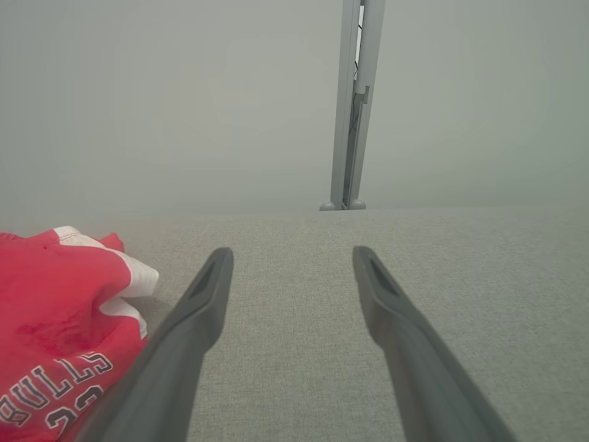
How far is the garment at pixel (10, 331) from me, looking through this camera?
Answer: 16.4 centimeters
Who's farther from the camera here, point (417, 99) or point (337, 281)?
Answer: Point (417, 99)
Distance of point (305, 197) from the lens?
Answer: 74.1 centimeters
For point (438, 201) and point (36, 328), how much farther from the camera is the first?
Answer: 59.0 centimeters
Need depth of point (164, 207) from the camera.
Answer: 74.0 centimeters
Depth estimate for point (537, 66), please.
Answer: 60.7 centimeters
